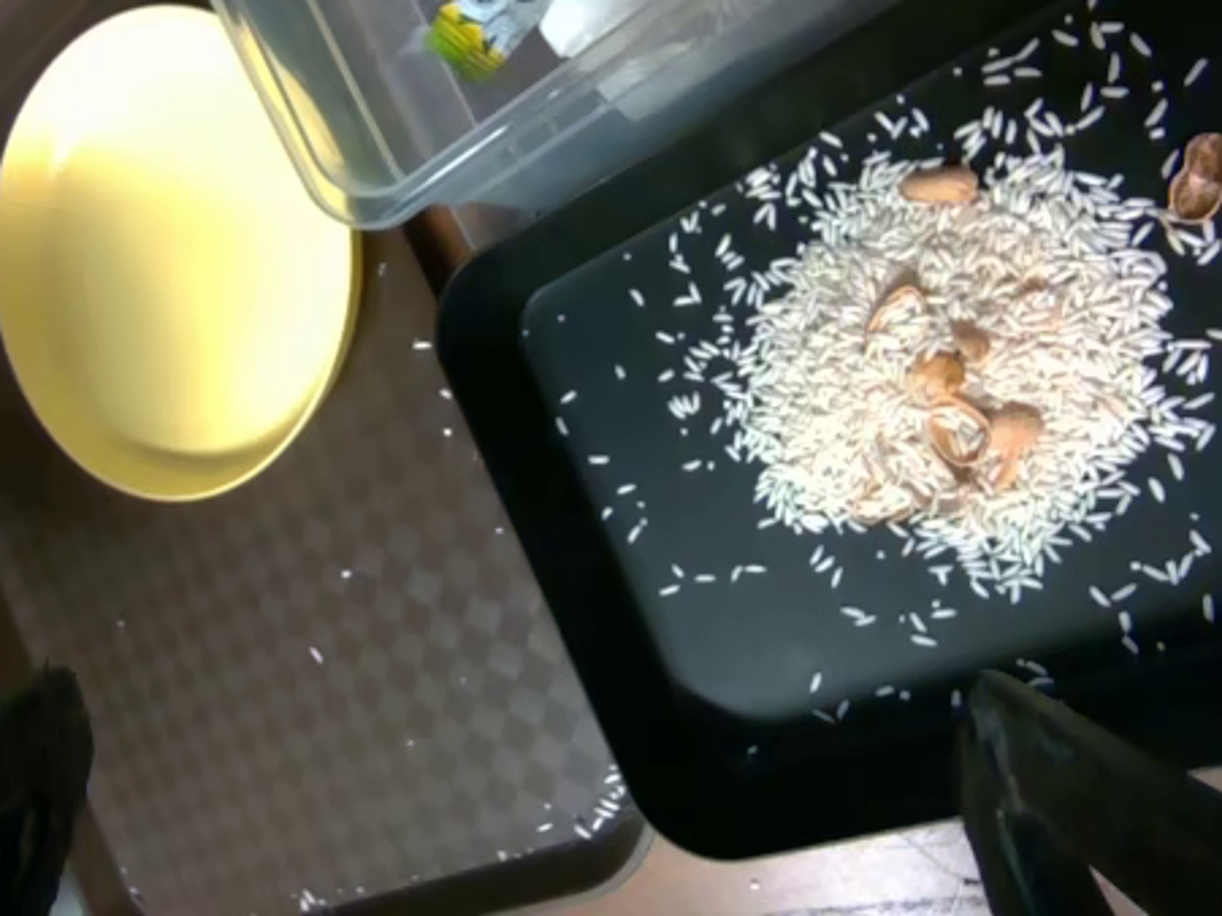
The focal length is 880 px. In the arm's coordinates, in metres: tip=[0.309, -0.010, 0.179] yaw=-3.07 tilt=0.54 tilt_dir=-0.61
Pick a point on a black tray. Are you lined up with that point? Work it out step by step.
Black tray: at (762, 781)
Going straight down, the gripper lands at: (774, 485)
Offset right in the image ≈ 0.000 m
Offset up in the image ≈ -0.091 m
Image right, in the arm's axes = (cos(yaw), sin(yaw)) = (cos(-3.07), sin(-3.07)) = (-0.997, -0.072)
Image up, in the arm's axes = (-sin(yaw), cos(yaw)) = (0.072, -0.997)
Move = offset right · image right + offset up · image up = 0.000 · (-0.997, -0.072) + (-0.091) · (0.072, -0.997) = (-0.007, 0.091) m
Target = tip + move = (0.309, -0.010) + (-0.007, 0.091) = (0.302, 0.081) m
Length of the move = √((-0.007)² + 0.091²) = 0.091 m
Lined up (within 0.02 m)? 0.091 ≥ 0.02, so no
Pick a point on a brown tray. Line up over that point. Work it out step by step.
Brown tray: at (350, 781)
Going straight down, the gripper lands at: (774, 485)
Offset right in the image ≈ -0.157 m
Offset up in the image ≈ -0.129 m
Image right, in the arm's axes = (cos(yaw), sin(yaw)) = (cos(-3.07), sin(-3.07)) = (-0.997, -0.072)
Image up, in the arm's axes = (-sin(yaw), cos(yaw)) = (0.072, -0.997)
Move = offset right · image right + offset up · image up = -0.157 · (-0.997, -0.072) + (-0.129) · (0.072, -0.997) = (0.147, 0.140) m
Target = tip + move = (0.309, -0.010) + (0.147, 0.140) = (0.456, 0.130) m
Length of the move = √(0.147² + 0.140²) = 0.203 m
Lined up before moving (within 0.02 m)? 0.203 ≥ 0.02, so no
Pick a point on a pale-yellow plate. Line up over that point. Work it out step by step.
Pale-yellow plate: at (177, 280)
Going straight down, the gripper lands at: (774, 485)
Offset right in the image ≈ -0.233 m
Offset up in the image ≈ 0.066 m
Image right, in the arm's axes = (cos(yaw), sin(yaw)) = (cos(-3.07), sin(-3.07)) = (-0.997, -0.072)
Image up, in the arm's axes = (-sin(yaw), cos(yaw)) = (0.072, -0.997)
Move = offset right · image right + offset up · image up = -0.233 · (-0.997, -0.072) + 0.066 · (0.072, -0.997) = (0.237, -0.049) m
Target = tip + move = (0.309, -0.010) + (0.237, -0.049) = (0.546, -0.059) m
Length of the move = √(0.237² + (-0.049)²) = 0.242 m
Lined up before moving (within 0.02 m)? 0.242 ≥ 0.02, so no
